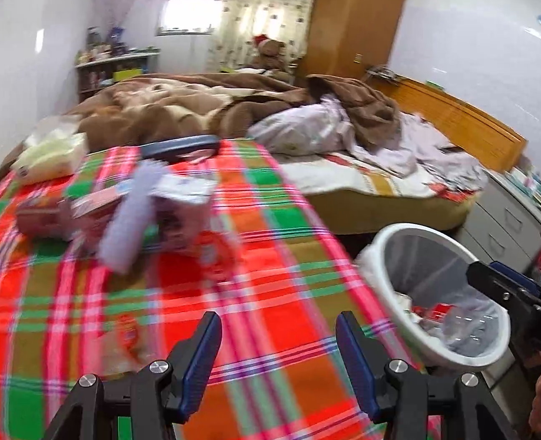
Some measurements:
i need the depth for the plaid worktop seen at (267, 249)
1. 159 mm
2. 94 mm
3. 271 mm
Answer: 3. 271 mm
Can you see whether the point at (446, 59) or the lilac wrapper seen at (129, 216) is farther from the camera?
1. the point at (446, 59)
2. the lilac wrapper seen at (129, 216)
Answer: 1. the point at (446, 59)
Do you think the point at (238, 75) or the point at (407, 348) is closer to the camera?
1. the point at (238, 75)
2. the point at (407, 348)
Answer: 2. the point at (407, 348)
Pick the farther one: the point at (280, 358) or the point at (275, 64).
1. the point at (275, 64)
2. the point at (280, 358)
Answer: 1. the point at (275, 64)
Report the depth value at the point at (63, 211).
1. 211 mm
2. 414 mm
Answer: 1. 211 mm
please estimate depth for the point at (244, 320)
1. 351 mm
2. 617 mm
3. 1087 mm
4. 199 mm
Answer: 4. 199 mm
